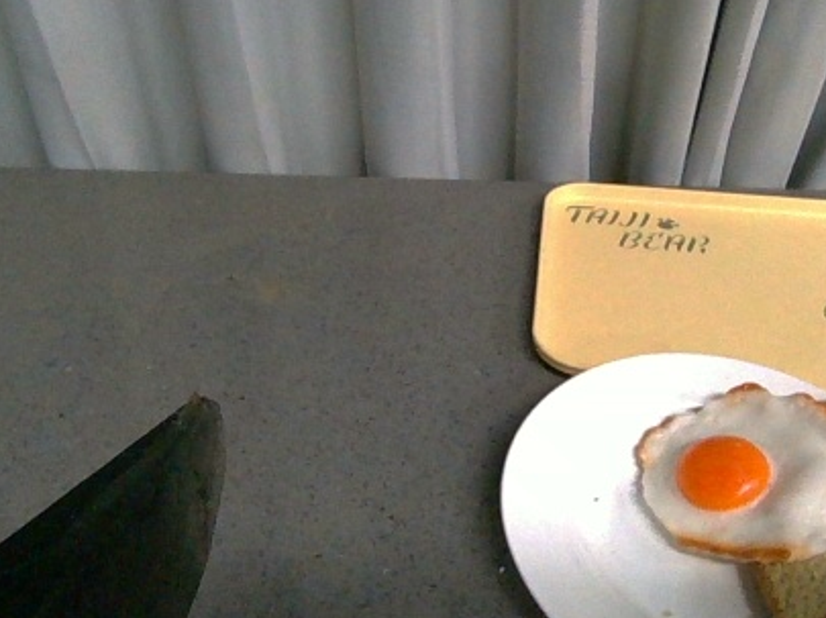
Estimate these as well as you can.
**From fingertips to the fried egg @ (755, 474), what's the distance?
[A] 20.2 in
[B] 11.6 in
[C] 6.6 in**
[B]

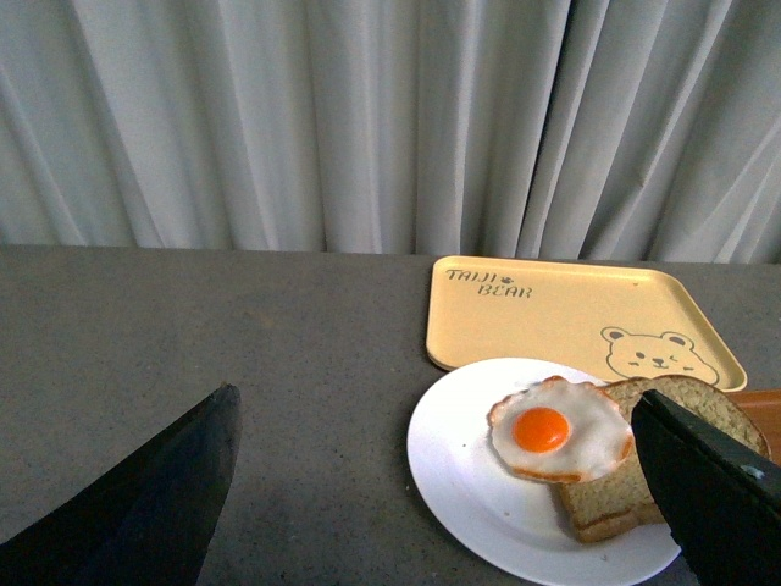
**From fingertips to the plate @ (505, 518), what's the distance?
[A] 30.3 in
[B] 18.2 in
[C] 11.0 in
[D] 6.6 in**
[C]

